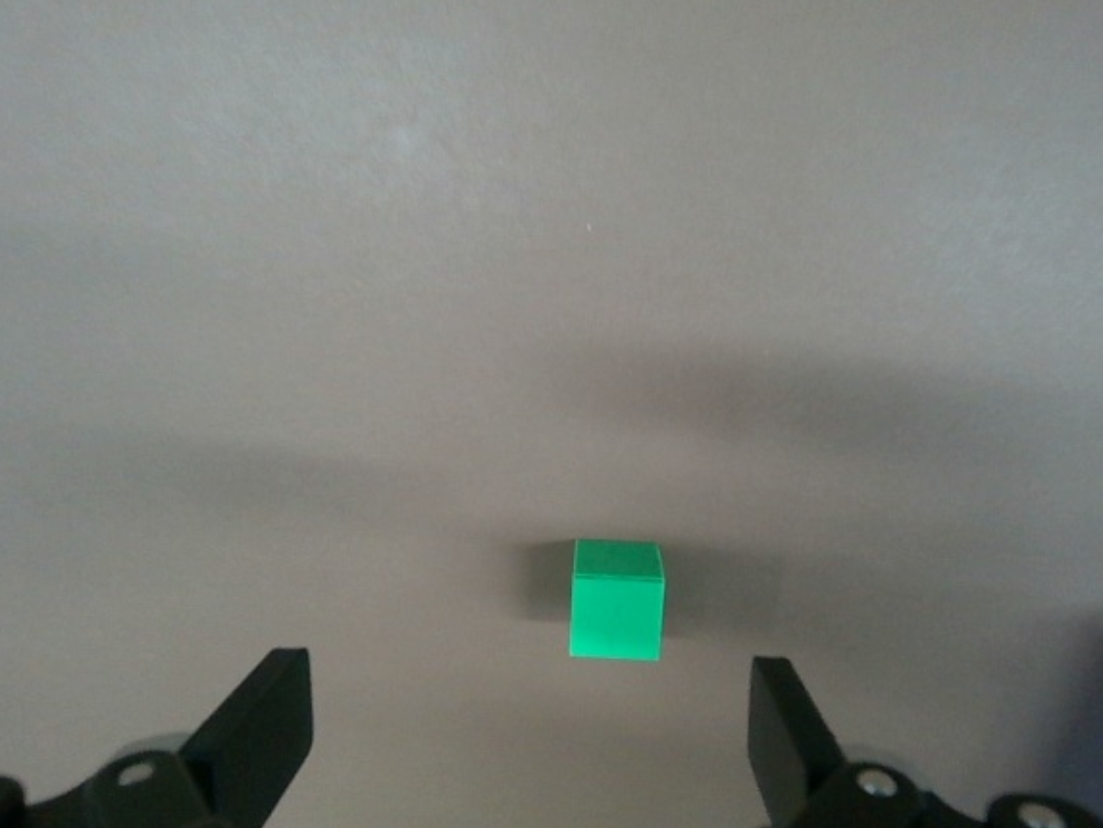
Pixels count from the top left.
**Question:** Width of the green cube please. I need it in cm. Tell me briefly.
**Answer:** Maybe 3.4 centimetres.

